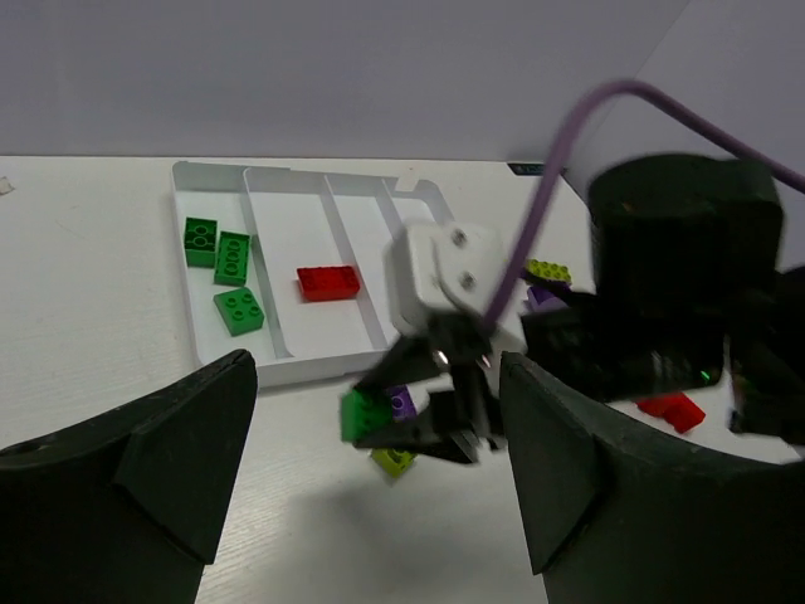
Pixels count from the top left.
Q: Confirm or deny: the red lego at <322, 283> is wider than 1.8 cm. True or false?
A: true
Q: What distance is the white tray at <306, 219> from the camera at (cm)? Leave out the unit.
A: 60.1
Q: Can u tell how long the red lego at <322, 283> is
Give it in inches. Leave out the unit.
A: 2.6
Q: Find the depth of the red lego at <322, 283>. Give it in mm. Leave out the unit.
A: 522
